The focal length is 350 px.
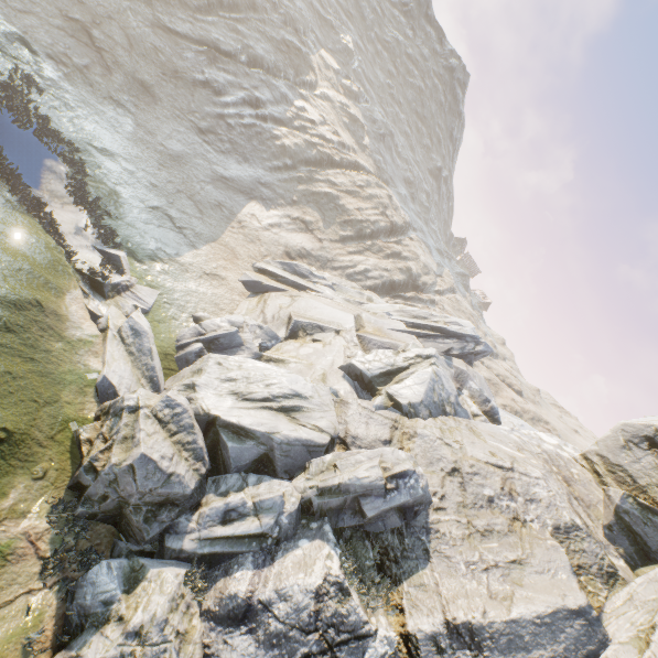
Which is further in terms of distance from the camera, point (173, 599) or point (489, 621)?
point (489, 621)

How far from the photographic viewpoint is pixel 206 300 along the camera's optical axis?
788 inches

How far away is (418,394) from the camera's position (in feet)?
53.4

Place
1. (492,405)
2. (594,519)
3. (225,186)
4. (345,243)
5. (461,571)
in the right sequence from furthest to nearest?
(345,243) > (225,186) > (492,405) > (594,519) > (461,571)

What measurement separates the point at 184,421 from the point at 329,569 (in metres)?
5.95

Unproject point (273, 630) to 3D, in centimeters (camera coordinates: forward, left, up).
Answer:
(856, 135, -742)

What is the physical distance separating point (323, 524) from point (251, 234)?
21.7 m

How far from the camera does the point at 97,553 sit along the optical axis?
896 cm

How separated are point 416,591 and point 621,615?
5.82 metres

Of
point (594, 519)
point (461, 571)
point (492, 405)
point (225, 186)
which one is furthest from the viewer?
point (225, 186)

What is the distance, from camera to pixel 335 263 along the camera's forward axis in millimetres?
32574

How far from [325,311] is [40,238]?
14.4m

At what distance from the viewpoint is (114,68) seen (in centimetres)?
2348

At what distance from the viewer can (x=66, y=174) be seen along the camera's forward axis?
1694cm

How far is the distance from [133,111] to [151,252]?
12.1 metres

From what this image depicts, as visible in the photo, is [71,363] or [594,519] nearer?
[71,363]

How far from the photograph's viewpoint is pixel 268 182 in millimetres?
31715

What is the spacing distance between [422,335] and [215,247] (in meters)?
14.9

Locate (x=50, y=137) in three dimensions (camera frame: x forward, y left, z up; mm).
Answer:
(17543, 13518, 9297)

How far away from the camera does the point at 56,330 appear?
37.3ft

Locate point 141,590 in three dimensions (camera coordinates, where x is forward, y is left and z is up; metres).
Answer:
(8.13, 4.32, -6.05)

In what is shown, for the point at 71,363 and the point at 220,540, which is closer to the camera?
the point at 220,540

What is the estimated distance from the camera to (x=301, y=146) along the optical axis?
3627cm
